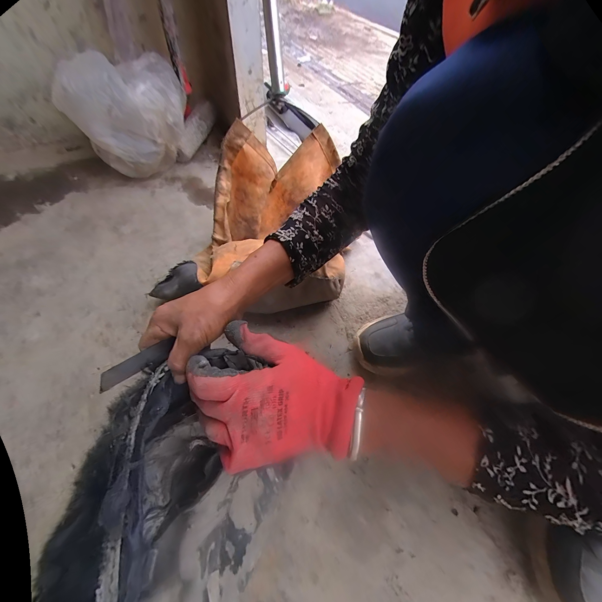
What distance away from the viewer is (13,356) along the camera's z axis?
44.7 centimetres

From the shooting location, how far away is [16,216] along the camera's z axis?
2.048 ft

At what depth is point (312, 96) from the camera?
1.486 m

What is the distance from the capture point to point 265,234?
626mm

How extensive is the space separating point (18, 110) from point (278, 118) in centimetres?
76.6

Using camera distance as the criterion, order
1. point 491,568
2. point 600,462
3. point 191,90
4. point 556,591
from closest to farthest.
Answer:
point 600,462, point 556,591, point 491,568, point 191,90

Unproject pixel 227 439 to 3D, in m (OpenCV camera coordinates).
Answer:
(-0.062, 0.117, 0.218)

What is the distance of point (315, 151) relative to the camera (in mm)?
553

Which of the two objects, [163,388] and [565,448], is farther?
[163,388]

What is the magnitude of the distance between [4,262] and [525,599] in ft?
3.385

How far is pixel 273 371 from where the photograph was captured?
0.225 meters

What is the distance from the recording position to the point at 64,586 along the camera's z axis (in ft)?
0.584

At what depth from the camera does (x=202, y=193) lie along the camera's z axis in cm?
72.5

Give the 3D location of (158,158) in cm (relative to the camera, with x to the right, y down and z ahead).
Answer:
(-37.7, -37.7, 68.4)

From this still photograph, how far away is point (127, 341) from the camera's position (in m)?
0.471

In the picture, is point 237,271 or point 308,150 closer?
point 237,271

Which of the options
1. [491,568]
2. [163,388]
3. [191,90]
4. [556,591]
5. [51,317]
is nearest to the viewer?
[163,388]

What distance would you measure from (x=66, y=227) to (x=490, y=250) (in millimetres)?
833

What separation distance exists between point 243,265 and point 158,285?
0.279m

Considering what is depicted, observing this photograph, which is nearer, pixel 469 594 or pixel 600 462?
pixel 600 462

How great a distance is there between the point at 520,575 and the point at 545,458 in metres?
0.305

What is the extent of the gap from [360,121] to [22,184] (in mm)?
1441

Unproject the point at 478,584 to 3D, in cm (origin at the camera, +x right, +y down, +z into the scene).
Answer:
(22.2, 35.4, 32.3)
